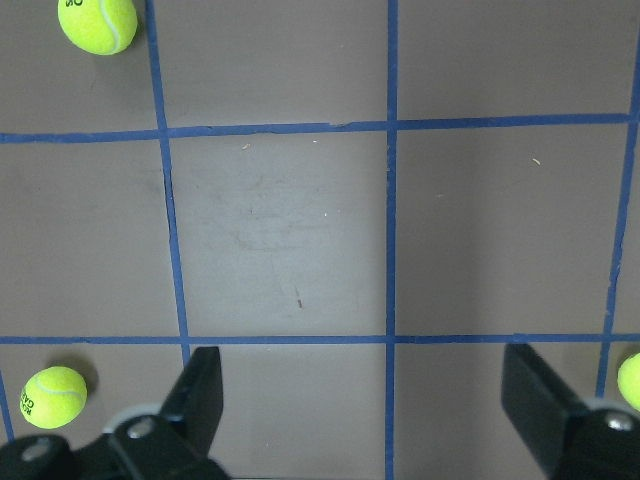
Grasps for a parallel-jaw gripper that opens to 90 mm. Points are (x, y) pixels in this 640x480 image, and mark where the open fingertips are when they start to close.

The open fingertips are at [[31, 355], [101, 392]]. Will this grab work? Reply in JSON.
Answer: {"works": false, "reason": "slips"}

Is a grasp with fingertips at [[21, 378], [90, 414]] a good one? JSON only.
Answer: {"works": true}

